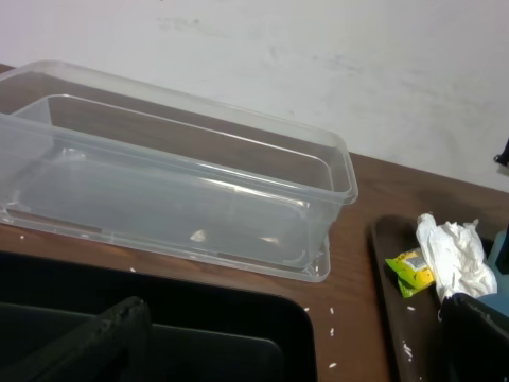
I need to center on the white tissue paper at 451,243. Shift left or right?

Pretty sure it's right.

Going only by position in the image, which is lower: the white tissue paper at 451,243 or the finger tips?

In the image, the finger tips appear lower than the white tissue paper at 451,243.

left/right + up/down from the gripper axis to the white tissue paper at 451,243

Move 16.9 cm to the right and 13.9 cm down.

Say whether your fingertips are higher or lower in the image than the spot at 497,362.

In the image, the fingertips appear higher than the spot at 497,362.

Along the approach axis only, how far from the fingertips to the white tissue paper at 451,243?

Something like 23.5 cm.

